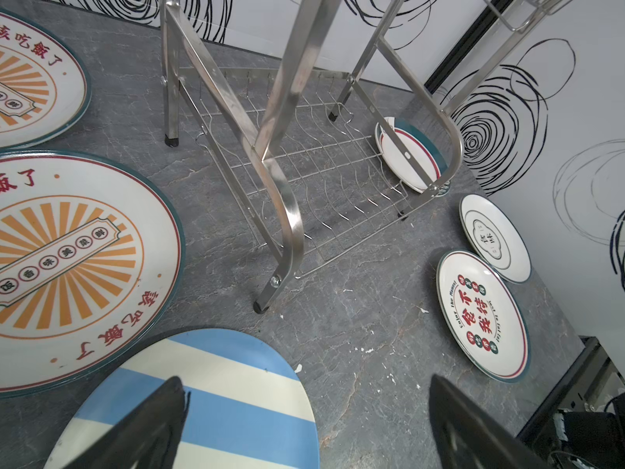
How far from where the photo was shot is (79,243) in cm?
23.8

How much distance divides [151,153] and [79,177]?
81 millimetres

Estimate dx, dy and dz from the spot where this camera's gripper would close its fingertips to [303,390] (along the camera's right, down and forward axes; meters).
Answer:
(-0.007, 0.094, 0.167)

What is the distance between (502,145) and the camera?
2.289ft

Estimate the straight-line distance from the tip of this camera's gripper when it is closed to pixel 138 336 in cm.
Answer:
18.6

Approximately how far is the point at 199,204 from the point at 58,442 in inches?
8.68

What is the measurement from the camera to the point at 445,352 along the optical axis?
0.379 m

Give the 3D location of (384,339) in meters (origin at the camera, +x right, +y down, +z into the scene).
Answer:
(0.094, 0.129, 0.343)

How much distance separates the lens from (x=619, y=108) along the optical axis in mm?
530

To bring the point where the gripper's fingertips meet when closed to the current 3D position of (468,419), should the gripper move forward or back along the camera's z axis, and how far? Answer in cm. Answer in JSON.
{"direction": "back", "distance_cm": 2.1}

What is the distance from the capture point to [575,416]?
1.283ft

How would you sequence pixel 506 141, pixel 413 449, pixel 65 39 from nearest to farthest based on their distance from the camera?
pixel 413 449
pixel 65 39
pixel 506 141

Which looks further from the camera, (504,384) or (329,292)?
(504,384)

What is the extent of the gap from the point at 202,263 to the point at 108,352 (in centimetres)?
10.9

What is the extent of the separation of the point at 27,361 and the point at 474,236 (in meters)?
0.660

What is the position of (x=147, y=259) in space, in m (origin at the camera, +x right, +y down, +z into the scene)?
(-0.162, 0.023, 0.256)

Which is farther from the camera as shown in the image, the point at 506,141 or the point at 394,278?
the point at 506,141

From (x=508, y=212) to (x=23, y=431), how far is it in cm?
90.7

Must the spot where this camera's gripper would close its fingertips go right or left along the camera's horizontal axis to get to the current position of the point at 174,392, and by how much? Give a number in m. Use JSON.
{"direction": "left", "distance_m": 0.043}

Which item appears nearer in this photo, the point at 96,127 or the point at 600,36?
the point at 96,127

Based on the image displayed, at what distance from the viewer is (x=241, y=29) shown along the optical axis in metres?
0.511

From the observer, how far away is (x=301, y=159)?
0.432 meters

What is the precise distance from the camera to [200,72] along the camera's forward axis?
20.9 centimetres

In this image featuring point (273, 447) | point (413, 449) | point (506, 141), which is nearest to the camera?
point (273, 447)

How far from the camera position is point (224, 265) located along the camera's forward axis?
29.4 centimetres

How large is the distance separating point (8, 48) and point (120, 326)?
32.7cm

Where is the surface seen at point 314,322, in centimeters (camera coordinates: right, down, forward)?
(0.2, 9.8, 31.1)
